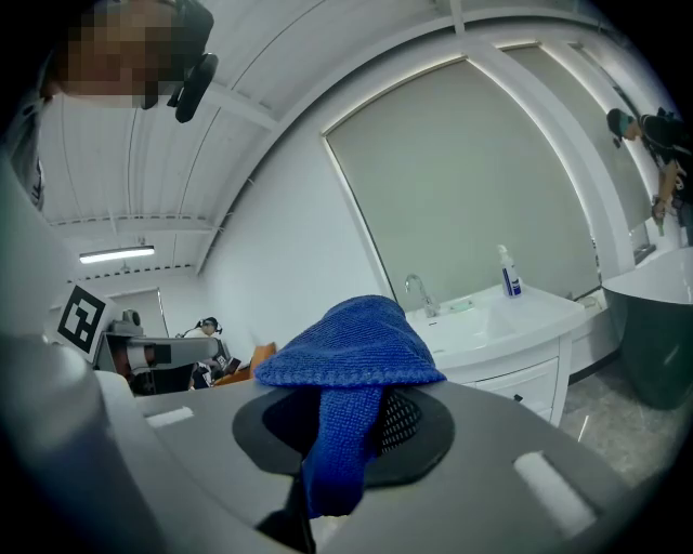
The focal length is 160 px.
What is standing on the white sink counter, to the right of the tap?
A pump bottle is standing on the counter to the right of the tap.

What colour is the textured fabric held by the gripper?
The fabric is blue.

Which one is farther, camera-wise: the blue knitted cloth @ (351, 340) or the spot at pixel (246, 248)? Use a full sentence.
Measured from the camera, the farther of the blue knitted cloth @ (351, 340) and the spot at pixel (246, 248) is the spot at pixel (246, 248).

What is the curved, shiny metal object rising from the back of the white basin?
It is a faucet.

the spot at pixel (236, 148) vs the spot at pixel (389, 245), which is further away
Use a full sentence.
Measured from the camera, the farther of the spot at pixel (236, 148) and the spot at pixel (389, 245) is the spot at pixel (236, 148).

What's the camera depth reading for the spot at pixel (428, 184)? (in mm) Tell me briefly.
The spot at pixel (428, 184) sits 919 millimeters from the camera.

